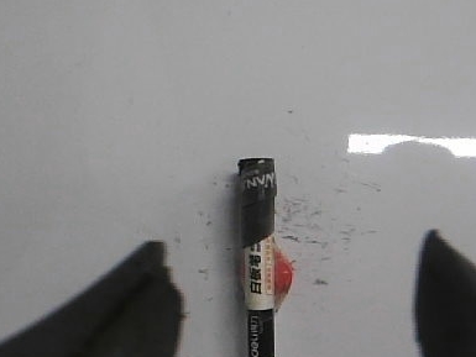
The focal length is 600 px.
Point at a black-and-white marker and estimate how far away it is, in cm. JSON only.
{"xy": [257, 273], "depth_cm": 32.4}
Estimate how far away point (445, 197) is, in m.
0.352
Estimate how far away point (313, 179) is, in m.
0.351
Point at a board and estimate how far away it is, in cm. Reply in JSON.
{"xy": [55, 26], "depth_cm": 35.3}
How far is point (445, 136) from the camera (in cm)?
35.3
